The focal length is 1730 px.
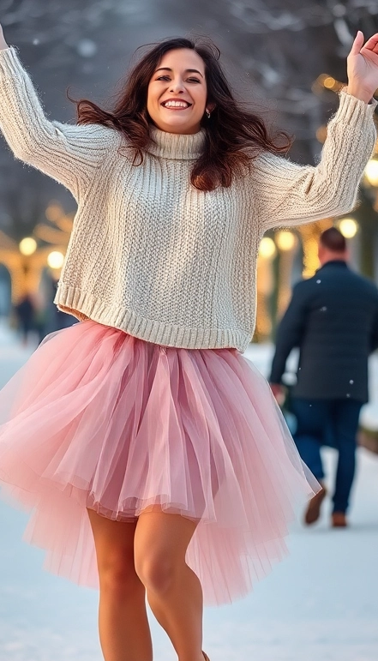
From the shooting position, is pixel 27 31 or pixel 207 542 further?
pixel 27 31

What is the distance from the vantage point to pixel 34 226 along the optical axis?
59.8m

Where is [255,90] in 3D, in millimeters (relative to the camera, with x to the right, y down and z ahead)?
(179, -643, 4630)

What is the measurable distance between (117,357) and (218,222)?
1.39ft

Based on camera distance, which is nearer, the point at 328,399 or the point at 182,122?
the point at 182,122

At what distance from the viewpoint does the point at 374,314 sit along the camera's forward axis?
1029 cm

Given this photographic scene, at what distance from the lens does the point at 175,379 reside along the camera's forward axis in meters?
4.25

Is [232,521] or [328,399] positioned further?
[328,399]

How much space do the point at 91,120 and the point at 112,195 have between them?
0.25 m

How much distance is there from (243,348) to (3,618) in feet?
10.2

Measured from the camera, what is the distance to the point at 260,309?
42.7 meters

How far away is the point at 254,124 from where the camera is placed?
14.6 ft

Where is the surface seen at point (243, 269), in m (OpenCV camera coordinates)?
(0.14, -0.16, 4.45)

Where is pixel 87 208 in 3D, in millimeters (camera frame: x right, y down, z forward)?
(-259, -310, 4392)

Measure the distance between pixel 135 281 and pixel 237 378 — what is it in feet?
1.18

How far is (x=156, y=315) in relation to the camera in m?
4.26

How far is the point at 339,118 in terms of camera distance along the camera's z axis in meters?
4.26

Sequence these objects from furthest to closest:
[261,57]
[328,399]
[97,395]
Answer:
1. [261,57]
2. [328,399]
3. [97,395]

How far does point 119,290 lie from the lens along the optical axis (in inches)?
168

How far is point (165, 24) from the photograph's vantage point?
46.7 meters

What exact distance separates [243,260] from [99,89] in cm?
67

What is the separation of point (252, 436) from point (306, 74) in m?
28.0

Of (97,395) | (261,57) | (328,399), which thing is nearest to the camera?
(97,395)
